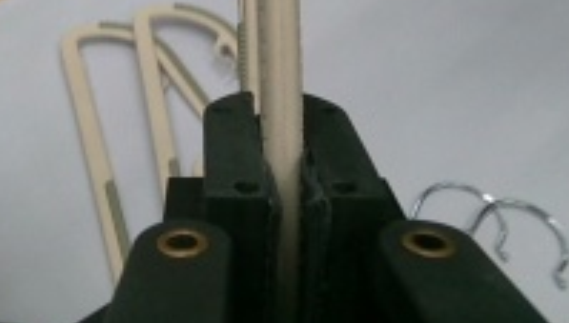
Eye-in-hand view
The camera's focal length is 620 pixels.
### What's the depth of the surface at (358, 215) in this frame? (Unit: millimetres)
81 millimetres

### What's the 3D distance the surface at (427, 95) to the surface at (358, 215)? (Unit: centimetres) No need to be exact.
34 centimetres

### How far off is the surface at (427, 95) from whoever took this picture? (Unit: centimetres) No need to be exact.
41 centimetres

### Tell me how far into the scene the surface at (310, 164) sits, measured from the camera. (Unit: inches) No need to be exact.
4 inches

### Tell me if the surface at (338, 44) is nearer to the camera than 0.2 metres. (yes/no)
No

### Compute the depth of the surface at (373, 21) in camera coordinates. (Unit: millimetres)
446 millimetres

